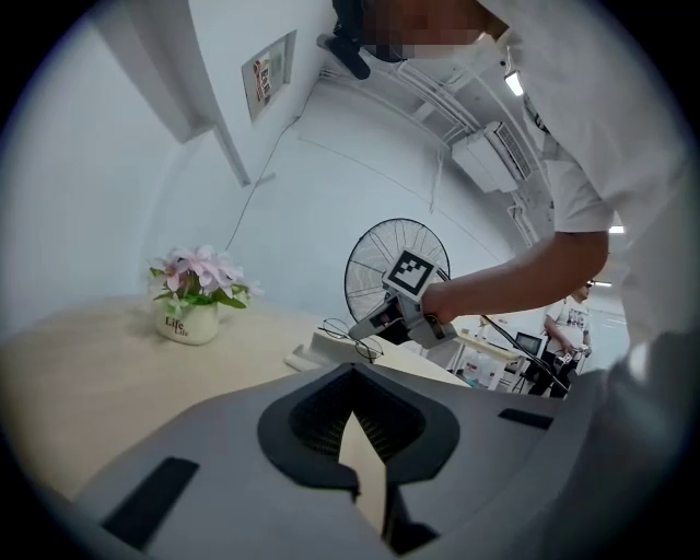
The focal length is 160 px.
Query: In this image, is the point at 377,138 over 0.6 m away from the camera?
Result: yes
Query: Depth estimate for the point at 439,331, please. Answer in m.
Result: 0.23 m
Query: How far is the point at 468,228 located from the point at 291,278, in m?
Result: 2.41 m
Query: Is it the case that the point at 441,245 is closer to the camera than the point at 291,278?
Result: yes
Query: What's the camera's distance to the point at 468,228, in m?
Result: 2.02 m
Query: Find the depth of the point at 329,273. Answer in m.
Result: 1.52 m
Query: the camera and the point at 406,130 less than 3 m apart?
Result: yes
